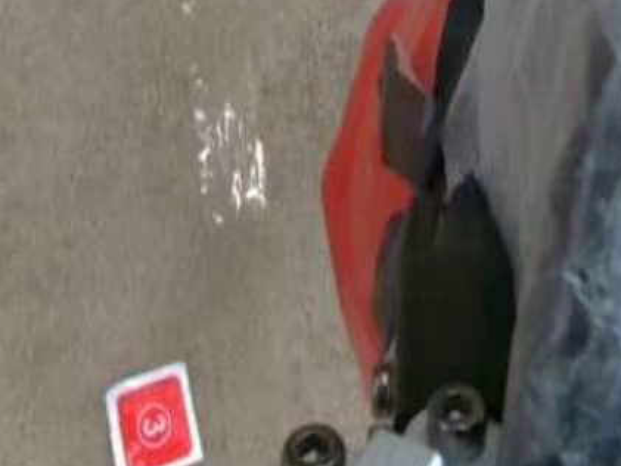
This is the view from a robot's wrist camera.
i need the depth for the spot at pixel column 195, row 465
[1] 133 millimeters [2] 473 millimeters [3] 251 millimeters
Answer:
2
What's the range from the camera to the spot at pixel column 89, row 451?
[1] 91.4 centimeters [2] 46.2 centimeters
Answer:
2
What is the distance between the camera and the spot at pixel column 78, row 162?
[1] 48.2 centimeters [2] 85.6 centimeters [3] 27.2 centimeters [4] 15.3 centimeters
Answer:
1
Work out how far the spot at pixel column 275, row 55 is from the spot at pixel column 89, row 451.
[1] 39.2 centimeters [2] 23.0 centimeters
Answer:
2
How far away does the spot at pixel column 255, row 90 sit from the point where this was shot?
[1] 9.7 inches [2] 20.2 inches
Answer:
2
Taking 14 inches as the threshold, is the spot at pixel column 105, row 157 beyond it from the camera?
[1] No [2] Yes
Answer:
2
